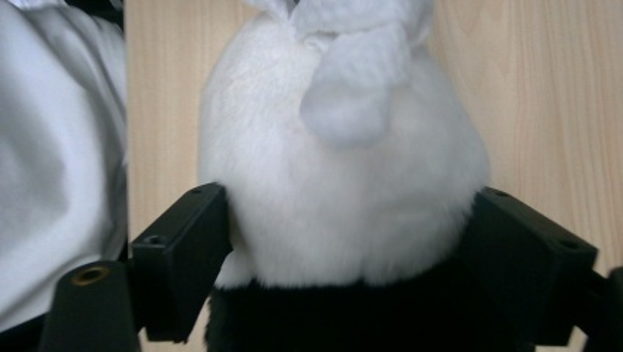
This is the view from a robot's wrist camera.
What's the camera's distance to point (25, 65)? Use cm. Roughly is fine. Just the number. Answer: 27
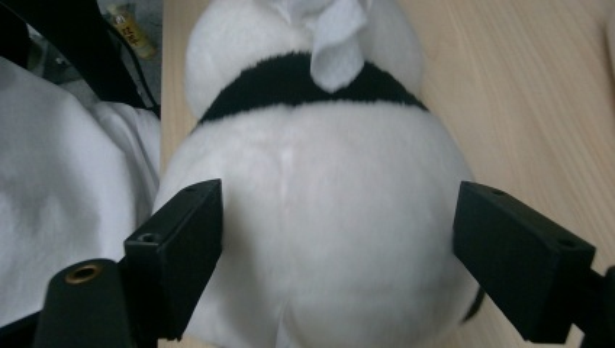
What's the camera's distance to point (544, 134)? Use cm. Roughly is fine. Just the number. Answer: 23
